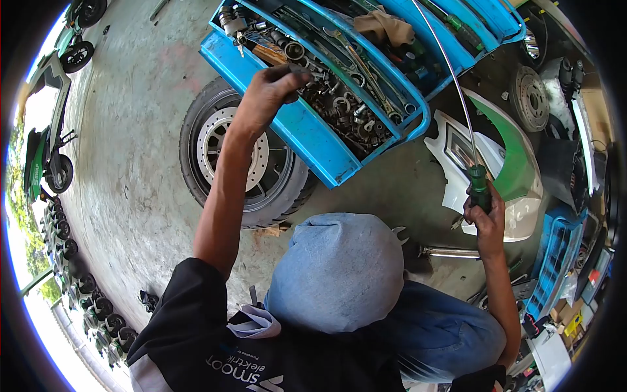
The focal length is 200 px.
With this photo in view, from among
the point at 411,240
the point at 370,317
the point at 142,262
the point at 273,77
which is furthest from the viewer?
the point at 142,262

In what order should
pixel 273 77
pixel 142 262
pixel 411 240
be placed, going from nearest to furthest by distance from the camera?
pixel 273 77, pixel 411 240, pixel 142 262

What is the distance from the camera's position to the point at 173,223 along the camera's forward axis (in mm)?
696

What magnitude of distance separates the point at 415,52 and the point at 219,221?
0.569m

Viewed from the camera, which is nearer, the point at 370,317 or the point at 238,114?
the point at 370,317

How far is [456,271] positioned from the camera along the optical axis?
0.542 m

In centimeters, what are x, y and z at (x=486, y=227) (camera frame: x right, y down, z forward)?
(24.3, 4.7, 20.5)

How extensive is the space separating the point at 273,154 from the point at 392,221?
38.3 centimetres

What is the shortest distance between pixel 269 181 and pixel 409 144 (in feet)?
1.264

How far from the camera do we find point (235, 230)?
0.319 m

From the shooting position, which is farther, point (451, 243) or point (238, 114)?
point (451, 243)

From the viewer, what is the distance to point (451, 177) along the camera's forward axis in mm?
444

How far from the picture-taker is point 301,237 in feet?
0.703

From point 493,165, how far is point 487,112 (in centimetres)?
13.0

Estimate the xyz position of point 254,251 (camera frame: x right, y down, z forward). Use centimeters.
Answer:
(-20.3, 19.5, 65.0)

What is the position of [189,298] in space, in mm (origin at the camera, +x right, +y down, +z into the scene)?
(-166, 139, 205)

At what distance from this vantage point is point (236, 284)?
717 mm

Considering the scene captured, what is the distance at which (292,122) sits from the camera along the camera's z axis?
395mm

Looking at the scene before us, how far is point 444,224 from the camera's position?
20.46 inches

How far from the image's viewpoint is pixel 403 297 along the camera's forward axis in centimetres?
40.1

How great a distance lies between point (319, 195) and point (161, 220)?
0.724 metres

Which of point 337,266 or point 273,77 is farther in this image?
point 273,77

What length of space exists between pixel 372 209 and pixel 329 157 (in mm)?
230
